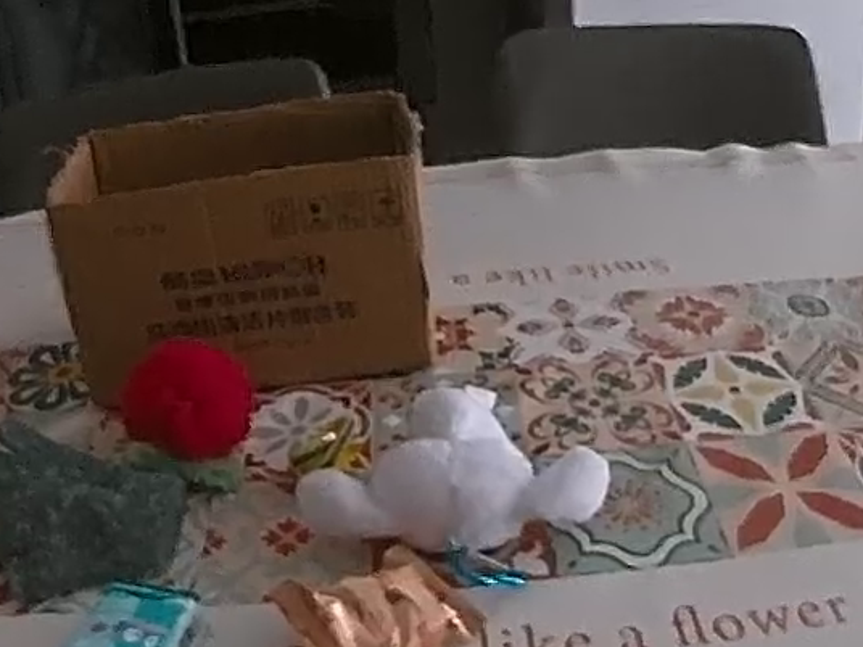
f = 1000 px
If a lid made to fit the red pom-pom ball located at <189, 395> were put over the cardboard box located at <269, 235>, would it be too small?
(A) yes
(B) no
(A) yes
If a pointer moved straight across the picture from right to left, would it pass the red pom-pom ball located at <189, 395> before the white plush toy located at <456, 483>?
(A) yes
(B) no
(B) no
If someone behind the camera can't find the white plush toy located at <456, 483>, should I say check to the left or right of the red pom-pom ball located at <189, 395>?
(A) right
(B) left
(A) right
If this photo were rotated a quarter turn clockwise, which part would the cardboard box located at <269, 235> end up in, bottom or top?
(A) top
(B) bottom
(A) top
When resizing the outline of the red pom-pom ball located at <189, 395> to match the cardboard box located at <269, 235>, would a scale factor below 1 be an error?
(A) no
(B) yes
(B) yes
